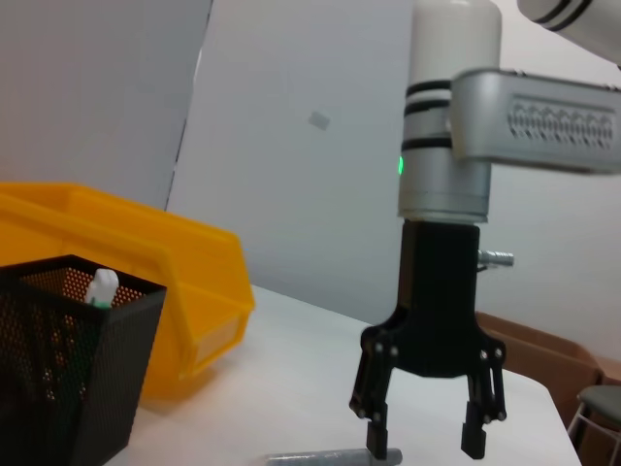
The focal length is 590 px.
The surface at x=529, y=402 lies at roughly six hundred eighty-nine millimetres from the camera.
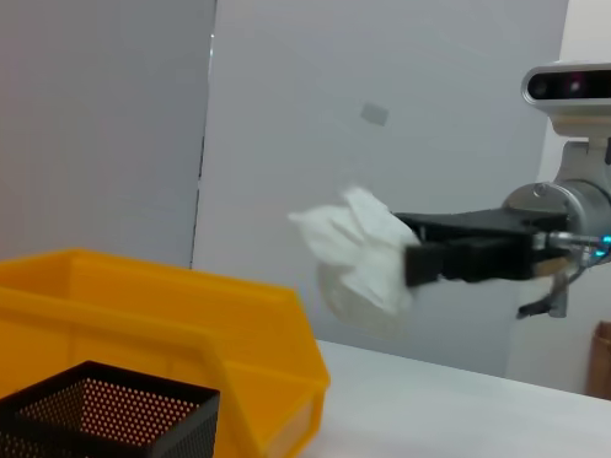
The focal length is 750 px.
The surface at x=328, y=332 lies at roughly nine hundred twenty-one millimetres from the camera.
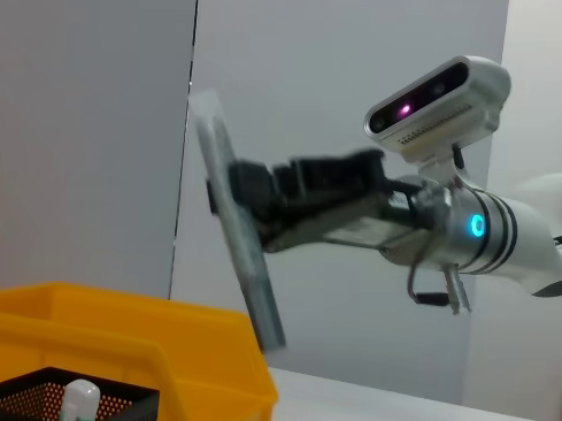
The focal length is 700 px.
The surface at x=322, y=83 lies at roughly nine hundred twenty millimetres from the camera.
